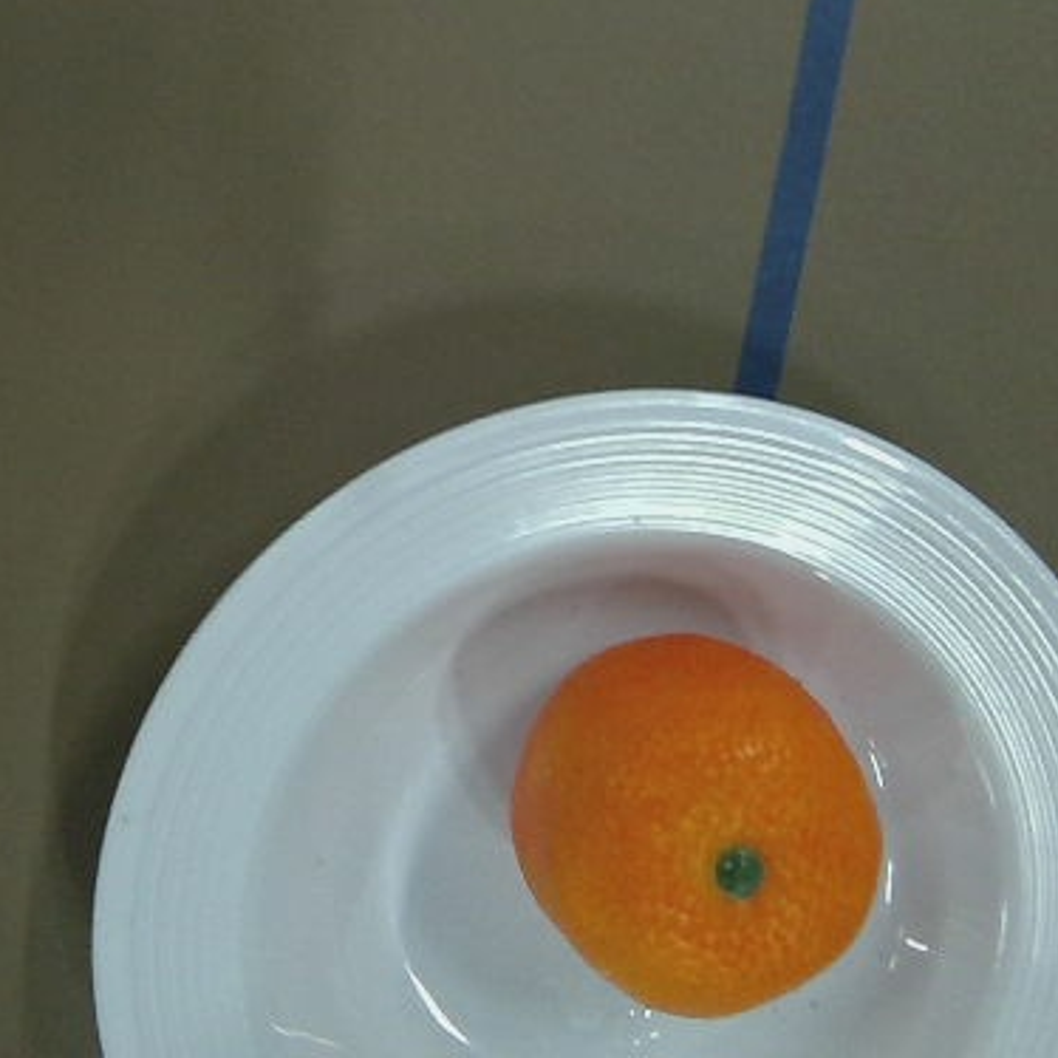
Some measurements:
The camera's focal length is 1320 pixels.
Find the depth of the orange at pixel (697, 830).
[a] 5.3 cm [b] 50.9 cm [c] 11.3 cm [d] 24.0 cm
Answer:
[d]
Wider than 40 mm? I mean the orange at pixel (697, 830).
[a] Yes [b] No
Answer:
[a]
